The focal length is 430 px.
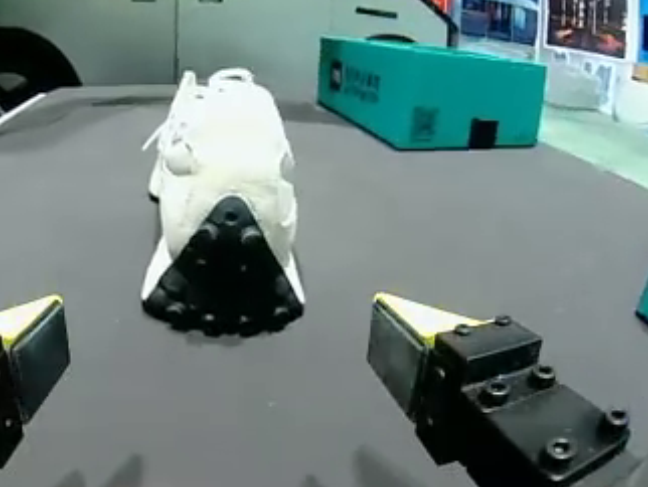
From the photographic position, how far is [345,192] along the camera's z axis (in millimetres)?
427

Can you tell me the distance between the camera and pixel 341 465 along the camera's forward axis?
6.25 inches

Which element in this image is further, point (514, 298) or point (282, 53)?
point (282, 53)

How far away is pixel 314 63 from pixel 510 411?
9.591ft

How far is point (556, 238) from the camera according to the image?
36.3 cm

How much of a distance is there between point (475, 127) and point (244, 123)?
1.653 ft

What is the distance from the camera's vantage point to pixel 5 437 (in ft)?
0.24

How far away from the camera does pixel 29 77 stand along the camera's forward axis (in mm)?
2077

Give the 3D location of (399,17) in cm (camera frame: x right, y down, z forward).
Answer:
(61.8, -157.5, 275.3)

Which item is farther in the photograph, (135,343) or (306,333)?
(306,333)

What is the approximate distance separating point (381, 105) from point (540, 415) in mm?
599

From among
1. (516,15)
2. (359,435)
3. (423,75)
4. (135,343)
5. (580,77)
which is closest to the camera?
(359,435)

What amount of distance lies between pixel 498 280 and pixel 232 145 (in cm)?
21.3

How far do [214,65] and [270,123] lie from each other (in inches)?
102.34

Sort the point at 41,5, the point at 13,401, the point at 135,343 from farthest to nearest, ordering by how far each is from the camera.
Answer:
the point at 41,5, the point at 135,343, the point at 13,401

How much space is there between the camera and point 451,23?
296.8cm

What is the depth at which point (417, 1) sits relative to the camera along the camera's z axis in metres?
2.74

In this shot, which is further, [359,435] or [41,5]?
[41,5]

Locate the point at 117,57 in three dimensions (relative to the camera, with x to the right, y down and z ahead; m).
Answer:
(-1.260, -1.141, 2.237)

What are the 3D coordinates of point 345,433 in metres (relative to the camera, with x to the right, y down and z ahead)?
(0.013, 0.083, 0.174)

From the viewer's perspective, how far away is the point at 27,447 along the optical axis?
131 mm

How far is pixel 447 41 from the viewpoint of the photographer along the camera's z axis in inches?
117.53

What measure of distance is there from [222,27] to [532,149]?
91.38 inches
